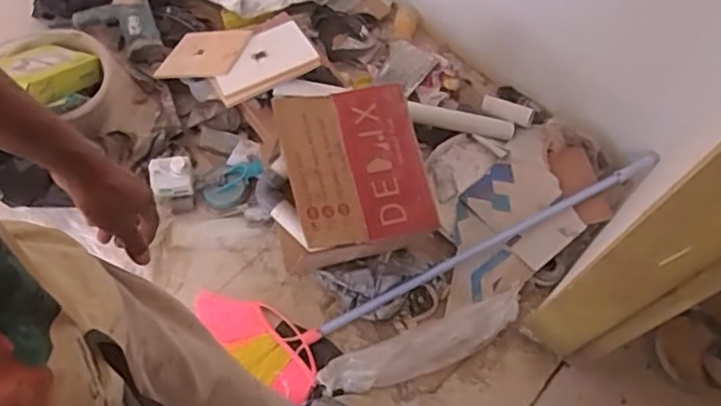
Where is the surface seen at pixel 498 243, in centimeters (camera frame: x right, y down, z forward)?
(30.8, 8.9, 148.4)

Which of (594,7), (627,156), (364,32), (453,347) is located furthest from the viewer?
(364,32)

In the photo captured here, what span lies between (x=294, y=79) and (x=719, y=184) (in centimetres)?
93.7

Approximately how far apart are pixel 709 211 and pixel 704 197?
18 millimetres

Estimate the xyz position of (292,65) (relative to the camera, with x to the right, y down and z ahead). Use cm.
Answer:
(-15.5, -31.1, 147.2)

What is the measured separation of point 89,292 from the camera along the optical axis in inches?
22.06

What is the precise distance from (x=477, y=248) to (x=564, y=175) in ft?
0.887

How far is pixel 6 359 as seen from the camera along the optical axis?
312mm

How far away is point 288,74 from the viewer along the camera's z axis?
4.771 ft

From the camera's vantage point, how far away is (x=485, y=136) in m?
1.601

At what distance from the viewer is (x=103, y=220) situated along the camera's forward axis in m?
0.603

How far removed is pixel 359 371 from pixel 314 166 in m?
0.424

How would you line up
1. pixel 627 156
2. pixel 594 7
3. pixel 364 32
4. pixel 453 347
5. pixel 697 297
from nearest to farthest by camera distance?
pixel 697 297 < pixel 594 7 < pixel 453 347 < pixel 627 156 < pixel 364 32

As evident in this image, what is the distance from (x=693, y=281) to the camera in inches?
37.03

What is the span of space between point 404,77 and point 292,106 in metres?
0.464

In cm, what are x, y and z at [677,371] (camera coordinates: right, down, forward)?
(67.1, 35.6, 142.5)

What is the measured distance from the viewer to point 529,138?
1.577 meters

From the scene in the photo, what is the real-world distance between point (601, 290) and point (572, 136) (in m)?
0.555

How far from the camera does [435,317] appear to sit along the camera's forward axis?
1.439 meters

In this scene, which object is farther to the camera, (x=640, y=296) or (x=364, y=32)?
(x=364, y=32)

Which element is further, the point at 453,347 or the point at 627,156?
the point at 627,156

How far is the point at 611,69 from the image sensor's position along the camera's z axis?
1421 millimetres

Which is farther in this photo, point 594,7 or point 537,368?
point 537,368
